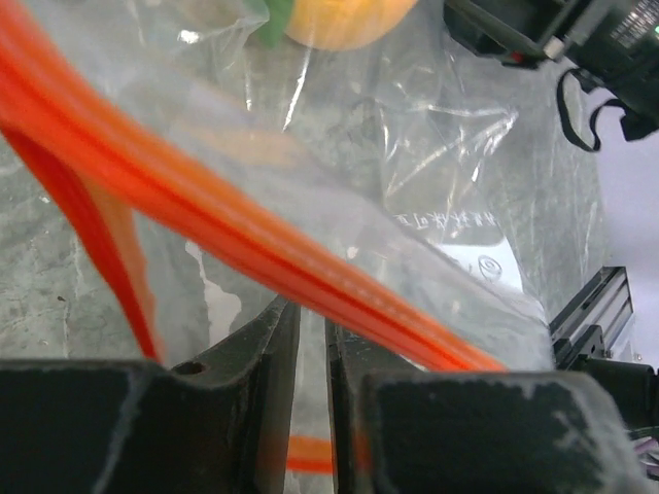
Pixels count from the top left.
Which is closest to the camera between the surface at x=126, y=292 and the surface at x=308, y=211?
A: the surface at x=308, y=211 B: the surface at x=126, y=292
B: the surface at x=126, y=292

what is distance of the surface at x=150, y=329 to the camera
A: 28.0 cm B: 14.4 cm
B: 14.4 cm

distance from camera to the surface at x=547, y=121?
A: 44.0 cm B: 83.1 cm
A: 44.0 cm

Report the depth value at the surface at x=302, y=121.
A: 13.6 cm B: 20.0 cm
B: 20.0 cm

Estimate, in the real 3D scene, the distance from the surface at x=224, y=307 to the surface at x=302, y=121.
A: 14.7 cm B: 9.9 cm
B: 9.9 cm

